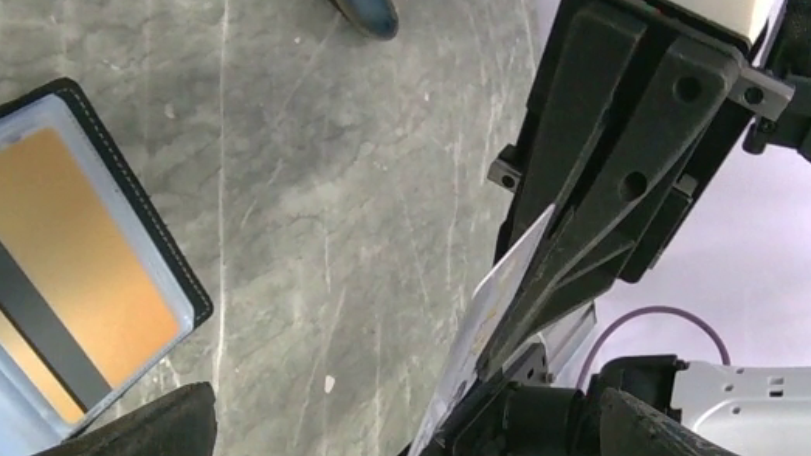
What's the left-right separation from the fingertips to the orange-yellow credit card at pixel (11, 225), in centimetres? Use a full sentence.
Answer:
I need to move sideways to line up with the orange-yellow credit card at pixel (11, 225), and the move is 12.7 cm left.
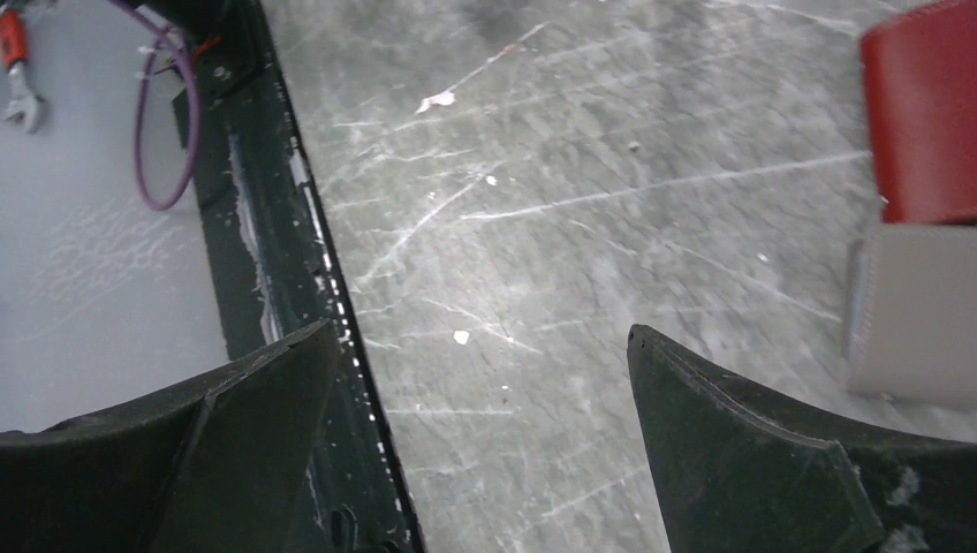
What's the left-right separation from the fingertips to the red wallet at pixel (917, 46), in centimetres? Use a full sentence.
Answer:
I need to move sideways to line up with the red wallet at pixel (917, 46), and the move is 20.2 cm right.
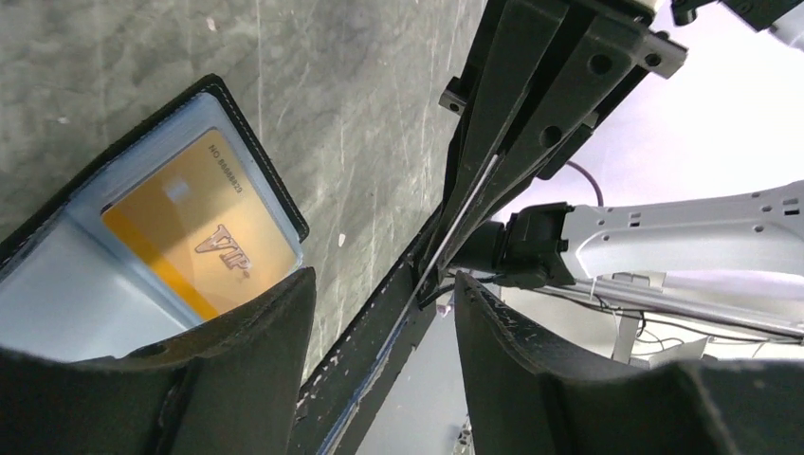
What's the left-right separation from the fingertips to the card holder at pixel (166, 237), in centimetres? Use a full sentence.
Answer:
I need to move sideways to line up with the card holder at pixel (166, 237), and the move is 8.4 cm left.
